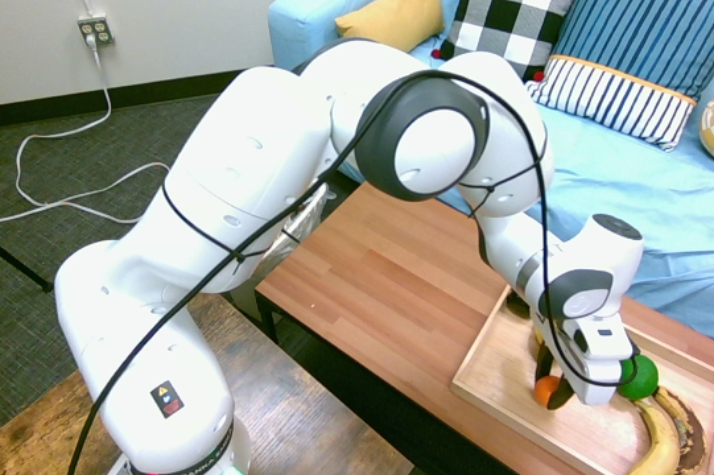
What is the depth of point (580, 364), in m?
0.760
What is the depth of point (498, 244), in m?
0.743
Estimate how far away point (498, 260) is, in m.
0.744
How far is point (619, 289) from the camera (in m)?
0.714
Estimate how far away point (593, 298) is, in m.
0.675
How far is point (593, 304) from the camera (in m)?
0.680
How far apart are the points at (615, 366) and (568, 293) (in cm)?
15.9
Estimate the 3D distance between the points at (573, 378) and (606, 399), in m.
0.051
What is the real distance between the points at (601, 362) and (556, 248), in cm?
17.9
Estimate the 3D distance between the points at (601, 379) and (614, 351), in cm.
4.4
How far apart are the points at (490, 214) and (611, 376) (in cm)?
34.9
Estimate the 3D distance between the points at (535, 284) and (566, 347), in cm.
18.4
